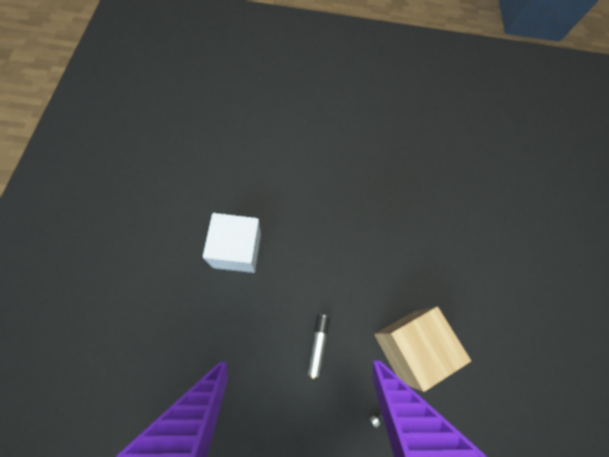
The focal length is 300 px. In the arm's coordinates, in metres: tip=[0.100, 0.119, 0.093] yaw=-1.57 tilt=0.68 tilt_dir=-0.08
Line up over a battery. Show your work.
Battery: at (318, 346)
Where the gripper would land, going straight down: (292, 358)
Error right in the image ≈ 0.019 m
Error up in the image ≈ 0.008 m
Image right, in the arm's axes = (cos(yaw), sin(yaw)) = (cos(-1.57), sin(-1.57)) = (0.001, -1.000)
Image up, in the arm's axes = (-sin(yaw), cos(yaw)) = (1.000, 0.001)
Move = error right × image right + error up × image up = 0.019 × (0.001, -1.000) + 0.008 × (1.000, 0.001) = (0.008, -0.019) m
New position = tip + move = (0.100, 0.119) + (0.008, -0.019) = (0.108, 0.100) m
Distance to move = √(0.008² + (-0.019)²) = 0.021 m
Lined up before moving (within 0.02 m)? 0.021 ≥ 0.02, so no
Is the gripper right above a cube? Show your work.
Cube: at (422, 349)
Where the gripper would land, going straight down: (292, 358)
Error right in the image ≈ 0.087 m
Error up in the image ≈ 0.006 m
Image right, in the arm's axes = (cos(yaw), sin(yaw)) = (cos(-1.57), sin(-1.57)) = (0.001, -1.000)
Image up, in the arm's axes = (-sin(yaw), cos(yaw)) = (1.000, 0.001)
Move = error right × image right + error up × image up = 0.087 × (0.001, -1.000) + 0.006 × (1.000, 0.001) = (0.006, -0.087) m
New position = tip + move = (0.100, 0.119) + (0.006, -0.087) = (0.106, 0.032) m
Distance to move = √(0.006² + (-0.087)²) = 0.087 m
Lined up (within 0.02 m)? 0.087 ≥ 0.02, so no
